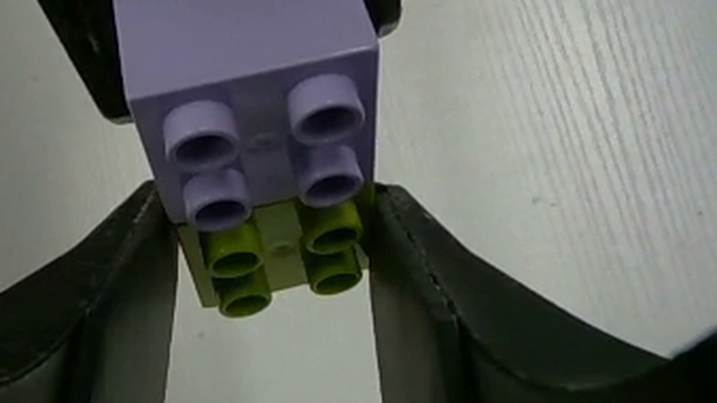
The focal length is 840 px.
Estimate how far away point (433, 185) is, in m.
0.367
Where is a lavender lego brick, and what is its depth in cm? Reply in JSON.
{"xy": [221, 43], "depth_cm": 10.4}
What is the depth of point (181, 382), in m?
0.360
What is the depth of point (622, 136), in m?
0.360
